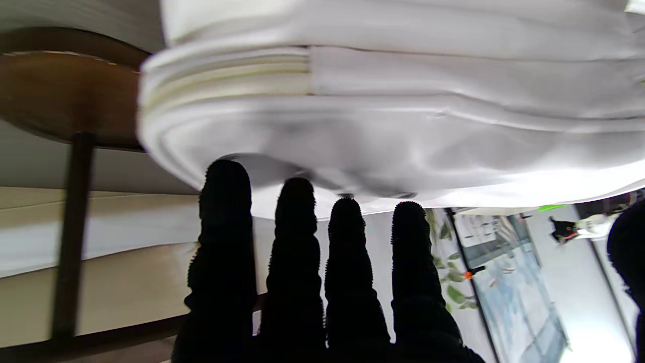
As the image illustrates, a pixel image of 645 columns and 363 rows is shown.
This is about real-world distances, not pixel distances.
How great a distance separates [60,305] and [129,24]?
7.36 inches

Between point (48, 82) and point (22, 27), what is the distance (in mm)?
32

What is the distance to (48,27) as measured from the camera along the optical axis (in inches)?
5.23

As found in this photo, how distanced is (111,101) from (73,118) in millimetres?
36

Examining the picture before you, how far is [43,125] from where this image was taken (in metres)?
0.189

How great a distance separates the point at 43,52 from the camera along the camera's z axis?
13.5 centimetres

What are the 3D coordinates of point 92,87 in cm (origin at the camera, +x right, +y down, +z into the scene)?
(-14.3, -5.5, 16.5)

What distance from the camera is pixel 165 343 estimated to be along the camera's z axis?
20.8cm

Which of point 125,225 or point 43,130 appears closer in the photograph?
point 43,130

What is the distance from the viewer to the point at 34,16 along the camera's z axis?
0.411 feet

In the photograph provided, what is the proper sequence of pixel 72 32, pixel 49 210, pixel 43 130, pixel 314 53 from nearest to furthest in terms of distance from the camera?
1. pixel 314 53
2. pixel 72 32
3. pixel 43 130
4. pixel 49 210

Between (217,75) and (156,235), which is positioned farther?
(156,235)

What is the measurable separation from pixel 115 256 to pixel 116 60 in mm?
325

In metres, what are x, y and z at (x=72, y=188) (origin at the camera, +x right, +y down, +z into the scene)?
(-0.190, 0.008, 0.201)

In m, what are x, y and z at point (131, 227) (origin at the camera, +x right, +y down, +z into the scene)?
(-0.274, 0.068, 0.379)

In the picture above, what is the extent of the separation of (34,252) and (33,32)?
1.065ft

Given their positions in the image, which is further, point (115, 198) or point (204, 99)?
point (115, 198)

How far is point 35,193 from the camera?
0.323 m

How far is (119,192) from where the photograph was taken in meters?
0.368

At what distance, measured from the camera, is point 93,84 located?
0.163 metres

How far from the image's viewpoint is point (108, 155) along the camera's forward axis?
261mm

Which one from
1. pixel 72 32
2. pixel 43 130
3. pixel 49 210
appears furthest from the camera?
pixel 49 210

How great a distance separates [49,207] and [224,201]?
0.396 metres
